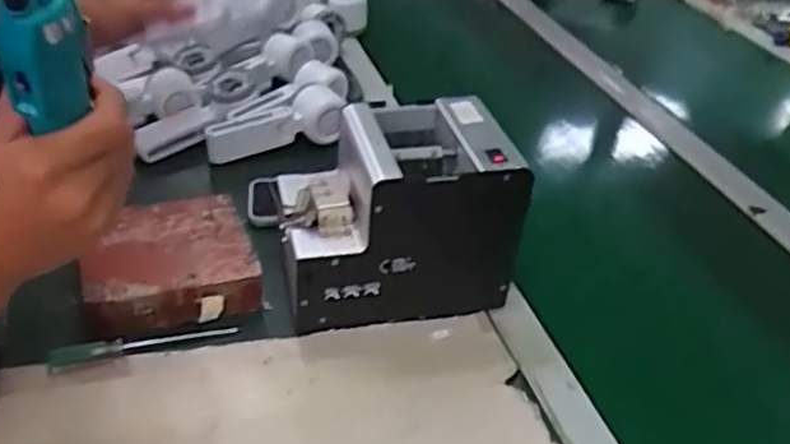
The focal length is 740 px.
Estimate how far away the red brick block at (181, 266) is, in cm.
66.0
